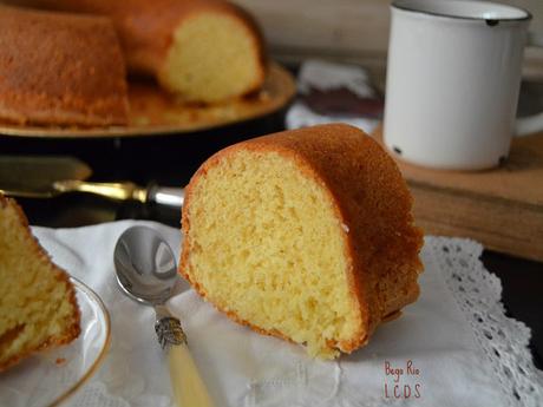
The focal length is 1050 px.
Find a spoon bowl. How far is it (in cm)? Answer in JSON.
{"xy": [145, 266], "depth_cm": 44.4}
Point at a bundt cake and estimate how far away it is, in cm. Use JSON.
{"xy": [302, 237], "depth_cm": 39.8}
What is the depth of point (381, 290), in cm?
40.2
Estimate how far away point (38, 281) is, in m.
0.378
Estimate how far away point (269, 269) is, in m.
0.412
